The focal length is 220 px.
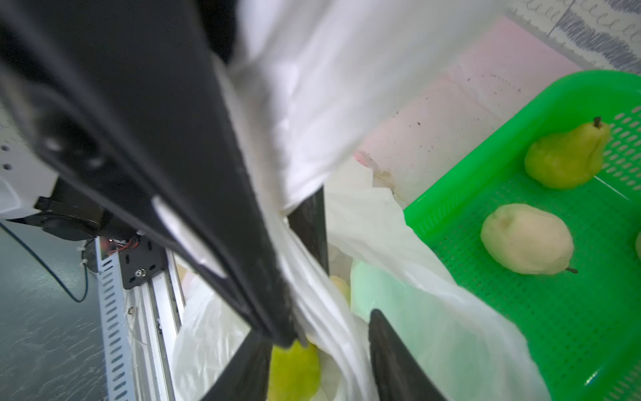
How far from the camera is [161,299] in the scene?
0.340 metres

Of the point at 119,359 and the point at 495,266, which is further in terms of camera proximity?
the point at 119,359

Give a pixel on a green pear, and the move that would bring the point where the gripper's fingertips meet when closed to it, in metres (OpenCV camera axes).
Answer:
(565, 156), offset (0.280, -0.093, 0.158)

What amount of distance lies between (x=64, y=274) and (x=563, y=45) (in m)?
0.924

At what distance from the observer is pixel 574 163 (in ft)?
0.827

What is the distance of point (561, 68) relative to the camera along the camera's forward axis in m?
0.360

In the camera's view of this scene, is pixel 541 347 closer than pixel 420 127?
Yes

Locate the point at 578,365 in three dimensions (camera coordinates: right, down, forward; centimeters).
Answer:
(27.6, 16.7, 23.7)

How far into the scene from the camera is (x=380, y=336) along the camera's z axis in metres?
0.079

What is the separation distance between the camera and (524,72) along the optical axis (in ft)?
1.204

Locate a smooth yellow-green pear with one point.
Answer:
[294,371]

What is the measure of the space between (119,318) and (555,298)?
1.917ft

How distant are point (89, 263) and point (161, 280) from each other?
142mm

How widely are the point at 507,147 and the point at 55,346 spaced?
0.672 m

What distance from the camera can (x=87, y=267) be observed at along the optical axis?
1.225ft

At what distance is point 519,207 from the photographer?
245 millimetres

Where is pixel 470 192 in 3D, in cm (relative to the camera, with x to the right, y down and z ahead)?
(20.1, -0.5, 29.4)

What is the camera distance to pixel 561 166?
260 millimetres

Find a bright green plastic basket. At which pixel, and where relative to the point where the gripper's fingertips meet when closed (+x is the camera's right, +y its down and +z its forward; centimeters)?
[451, 194], offset (14.6, -5.2, 14.9)

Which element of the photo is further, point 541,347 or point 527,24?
point 527,24

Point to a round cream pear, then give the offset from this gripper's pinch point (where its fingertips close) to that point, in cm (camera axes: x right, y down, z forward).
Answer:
(526,239), offset (21.2, -0.9, 13.2)
